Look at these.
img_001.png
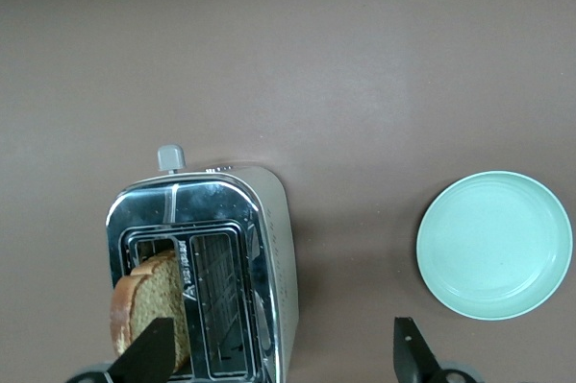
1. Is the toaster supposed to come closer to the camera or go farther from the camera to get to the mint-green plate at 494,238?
farther
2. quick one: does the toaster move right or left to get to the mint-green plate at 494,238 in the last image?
right
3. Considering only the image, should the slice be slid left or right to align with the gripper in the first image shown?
right
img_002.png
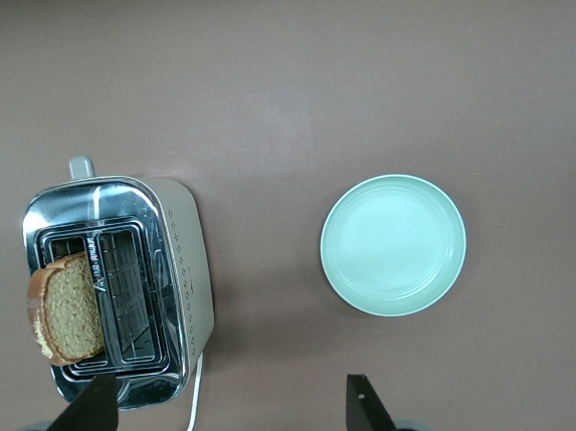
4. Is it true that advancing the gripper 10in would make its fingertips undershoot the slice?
no
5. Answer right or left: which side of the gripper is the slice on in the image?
left
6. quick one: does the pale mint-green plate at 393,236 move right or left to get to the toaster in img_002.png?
left
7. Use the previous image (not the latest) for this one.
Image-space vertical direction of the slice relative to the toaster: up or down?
down
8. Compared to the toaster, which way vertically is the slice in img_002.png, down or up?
down
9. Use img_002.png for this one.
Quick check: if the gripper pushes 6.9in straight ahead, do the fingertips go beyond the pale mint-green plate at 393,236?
no
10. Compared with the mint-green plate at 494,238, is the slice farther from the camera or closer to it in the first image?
closer
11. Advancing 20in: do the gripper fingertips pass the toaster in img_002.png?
yes
